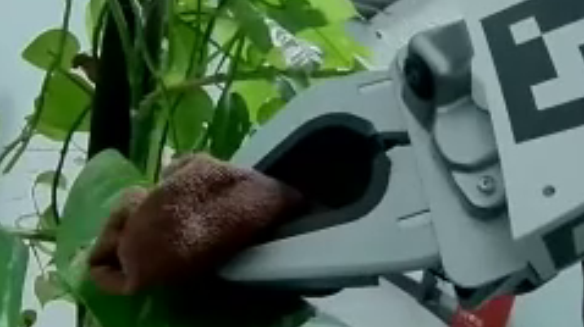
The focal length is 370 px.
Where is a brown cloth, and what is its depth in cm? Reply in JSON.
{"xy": [162, 237], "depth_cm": 13.0}
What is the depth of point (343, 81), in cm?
16.8
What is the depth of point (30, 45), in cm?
47.8
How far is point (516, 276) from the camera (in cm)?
11.0
